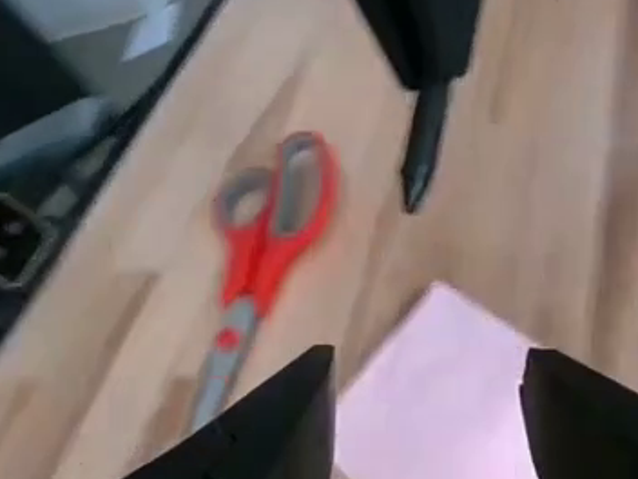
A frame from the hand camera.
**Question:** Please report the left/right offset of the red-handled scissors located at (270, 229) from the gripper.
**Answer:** 6.4 centimetres to the left, roughly.

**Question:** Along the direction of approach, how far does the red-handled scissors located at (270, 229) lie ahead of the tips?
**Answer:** About 17.5 centimetres along the axis.

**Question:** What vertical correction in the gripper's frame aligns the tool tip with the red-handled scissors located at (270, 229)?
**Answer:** It's 2.7 centimetres down.

